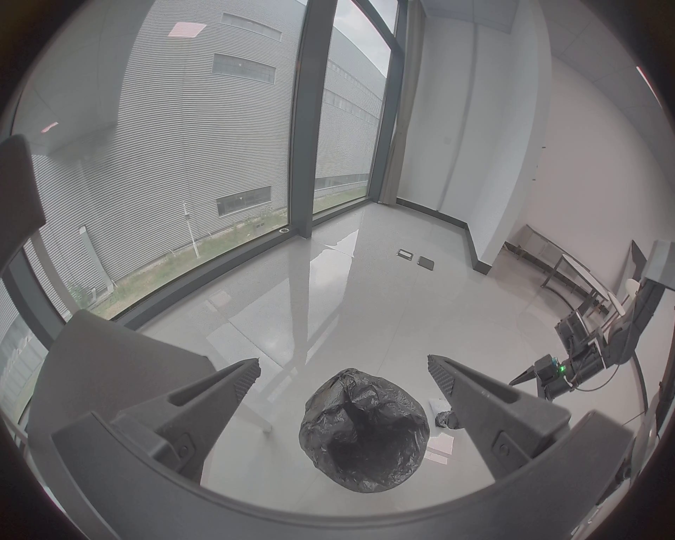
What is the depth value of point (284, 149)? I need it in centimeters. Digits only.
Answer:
99.2
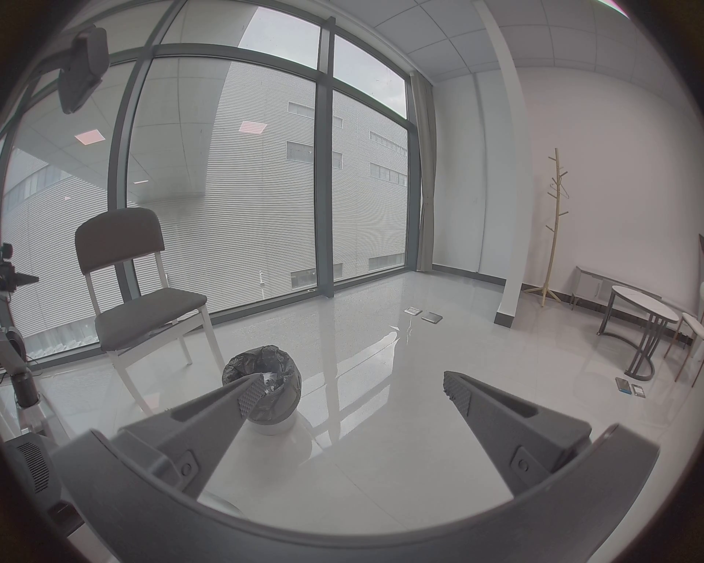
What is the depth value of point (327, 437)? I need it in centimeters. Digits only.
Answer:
52.0
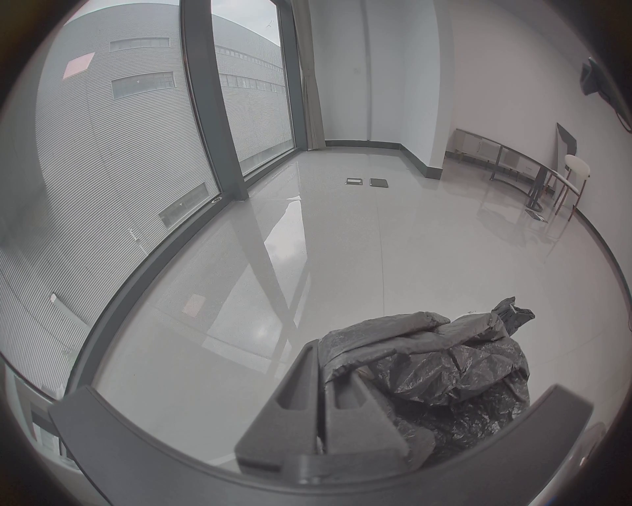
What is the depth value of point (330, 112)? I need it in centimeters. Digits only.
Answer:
193.6
